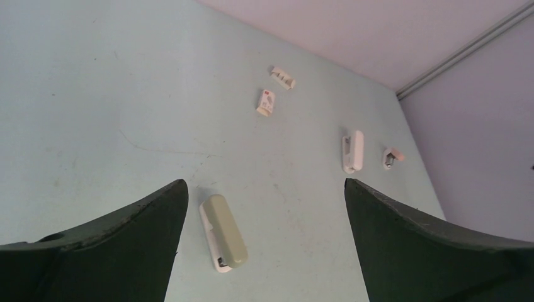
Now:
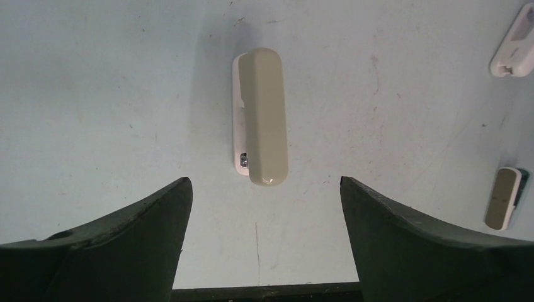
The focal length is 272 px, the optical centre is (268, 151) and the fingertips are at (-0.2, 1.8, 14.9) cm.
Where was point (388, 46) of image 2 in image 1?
[280, 176]
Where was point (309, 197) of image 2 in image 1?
[271, 280]
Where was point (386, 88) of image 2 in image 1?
[289, 198]
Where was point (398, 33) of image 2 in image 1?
[283, 169]
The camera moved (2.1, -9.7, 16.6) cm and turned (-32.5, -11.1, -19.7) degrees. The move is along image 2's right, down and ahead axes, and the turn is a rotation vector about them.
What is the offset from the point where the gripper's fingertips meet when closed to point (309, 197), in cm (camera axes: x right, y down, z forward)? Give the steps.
Same point in image 1: (271, 280)
Lens distortion: small
Corrected for the turn = (271, 280) rotated by (32.5, 11.1, 19.7) degrees = (307, 123)
Parallax in y = 123 - 197 = -74 px
Pixels from centre = 123 - 151 = -28 px
Depth = (focal length * move down - pixels from centre * move ahead) / parallax = (272 * (-9.7) - (-28) * 16.6) / (-74) = (-2638.4 - (-464.8)) / (-74) = -2173.6 / (-74) = 29.4 cm
Right of the camera = (x - centre x) * depth / focal length = (309 - 268) * 29.4 / 272 = 4.4 cm
Down from the camera = (y - centre y) * depth / focal length = (197 - 151) * 29.4 / 272 = 5.0 cm
Offset = (right, down, depth) - fingertips = (4.4, 5.0, 29.4) - (-0.2, 1.8, 14.9) = (4.6, 3.2, 14.5) cm
Between the fingers? no
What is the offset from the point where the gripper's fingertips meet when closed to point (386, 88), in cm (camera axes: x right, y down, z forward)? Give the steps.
Same point in image 1: (289, 198)
Lens distortion: small
Corrected for the turn = (289, 198) rotated by (32.5, 11.1, 19.7) degrees = (356, 54)
Parallax in y = 54 - 88 = -34 px
Pixels from centre = 54 - 151 = -97 px
Depth = (focal length * move down - pixels from centre * move ahead) / parallax = (272 * (-9.7) - (-97) * 16.6) / (-34) = (-2638.4 - (-1610.2)) / (-34) = -1028.2 / (-34) = 30.2 cm
Right of the camera ≈ 13.3 cm
Down from the camera ≈ -7.2 cm
Offset = (right, down, depth) - fingertips = (13.3, -7.2, 30.2) - (-0.2, 1.8, 14.9) = (13.5, -9.0, 15.3) cm
Between the fingers? no
